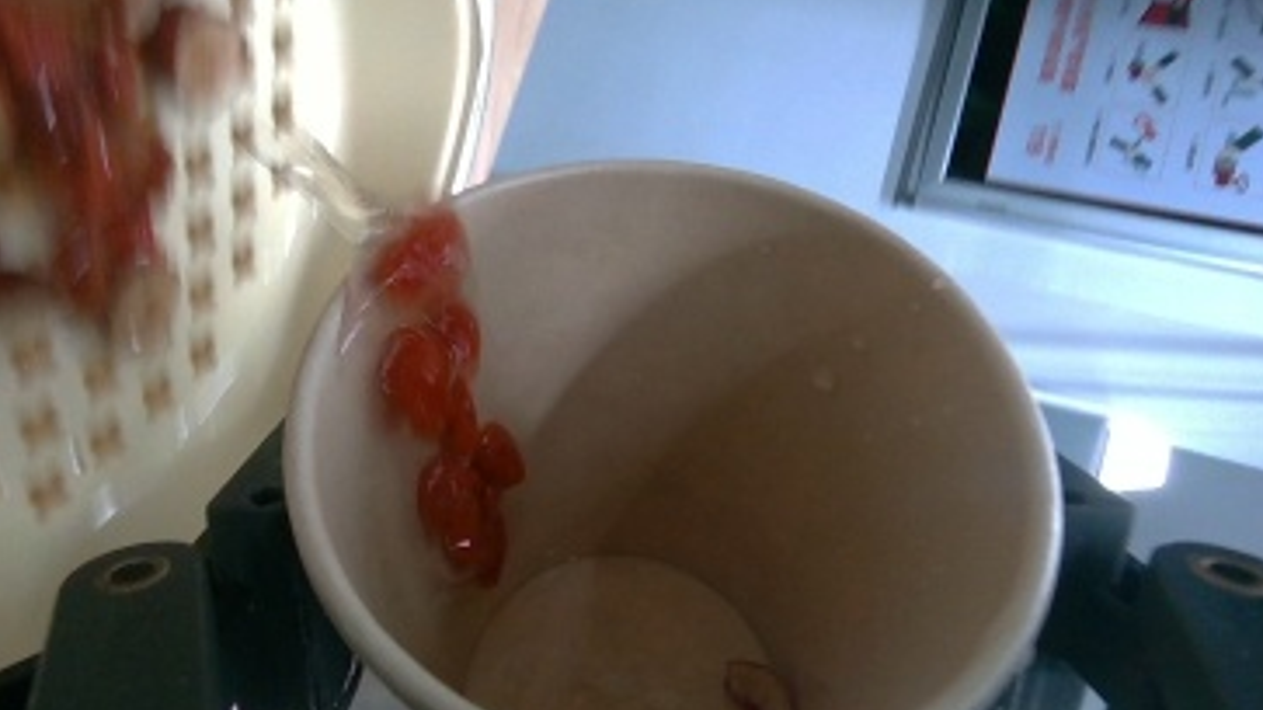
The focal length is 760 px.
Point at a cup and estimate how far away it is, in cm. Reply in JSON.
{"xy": [781, 509], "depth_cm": 11.8}
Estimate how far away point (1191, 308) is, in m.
1.281
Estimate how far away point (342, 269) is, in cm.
15.1
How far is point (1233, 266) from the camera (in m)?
1.259
